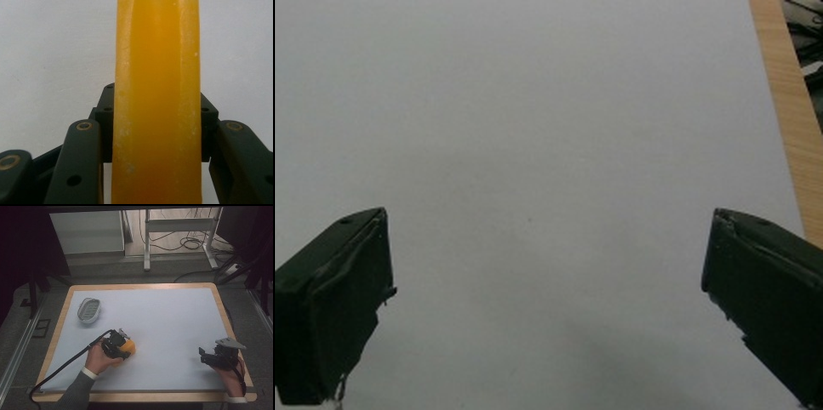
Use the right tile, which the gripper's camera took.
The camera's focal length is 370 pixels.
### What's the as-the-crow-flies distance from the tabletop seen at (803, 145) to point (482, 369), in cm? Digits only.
21.8

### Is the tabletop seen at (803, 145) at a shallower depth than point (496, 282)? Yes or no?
no

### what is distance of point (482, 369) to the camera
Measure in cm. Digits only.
12.2

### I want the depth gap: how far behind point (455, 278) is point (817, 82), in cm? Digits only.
99.6

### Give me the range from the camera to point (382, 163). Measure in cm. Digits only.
16.3

